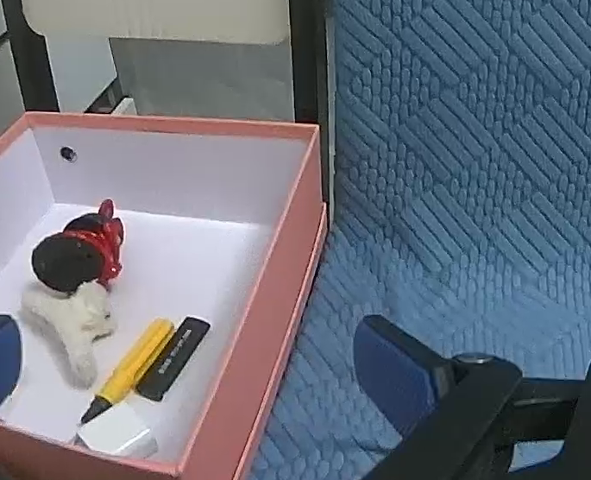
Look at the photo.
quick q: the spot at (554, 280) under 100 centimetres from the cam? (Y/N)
Y.
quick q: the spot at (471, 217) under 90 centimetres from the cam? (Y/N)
Y.
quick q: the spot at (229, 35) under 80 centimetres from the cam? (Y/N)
Y.
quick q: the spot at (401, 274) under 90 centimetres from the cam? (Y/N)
Y.
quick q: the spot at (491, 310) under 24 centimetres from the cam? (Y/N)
N.
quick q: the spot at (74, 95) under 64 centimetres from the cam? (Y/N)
N.
